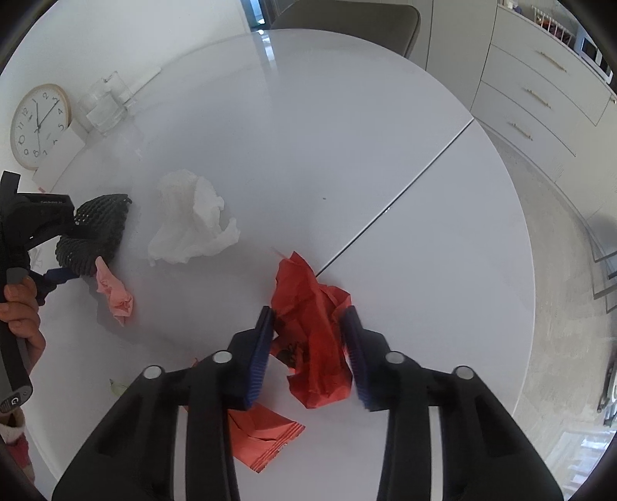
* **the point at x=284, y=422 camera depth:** 0.104 m
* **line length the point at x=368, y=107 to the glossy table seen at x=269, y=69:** 0.189 m
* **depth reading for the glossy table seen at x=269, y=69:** 0.280 m
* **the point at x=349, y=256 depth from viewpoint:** 0.155 m
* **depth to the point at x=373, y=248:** 0.155 m
